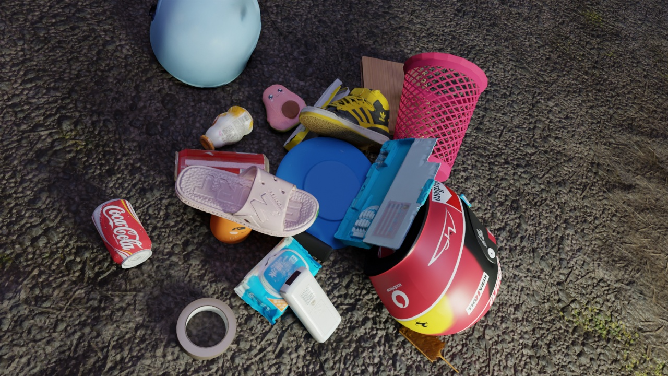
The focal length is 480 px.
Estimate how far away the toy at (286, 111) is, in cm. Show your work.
Opposite edges: (281, 84), (281, 132)
True size ≈ 10.0 cm
Size in the image = 132 − 84 = 48 px
Depth = focal length × true size ÷ size in the image = 480 × 10.0 ÷ 48 = 100.0 cm
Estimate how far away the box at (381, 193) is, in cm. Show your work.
Opposite edges: (422, 138), (363, 248)
True size ≈ 22.4 cm
Size in the image = √((422 − 363)² + (248 − 138)²) = 125 px
Depth = focal length × true size ÷ size in the image = 480 × 22.4 ÷ 125 = 86.0 cm
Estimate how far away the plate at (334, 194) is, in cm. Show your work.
Opposite edges: (339, 140), (309, 234)
True size ≈ 19.2 cm
Size in the image = √((339 − 309)² + (234 − 140)²) = 99 px
Depth = focal length × true size ÷ size in the image = 480 × 19.2 ÷ 99 = 93.1 cm
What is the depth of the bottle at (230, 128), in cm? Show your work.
Opposite edges: (202, 145), (250, 114)
True size ≈ 11.3 cm
Size in the image = √((250 − 202)² + (145 − 114)²) = 57 px
Depth = focal length × true size ÷ size in the image = 480 × 11.3 ÷ 57 = 95.2 cm
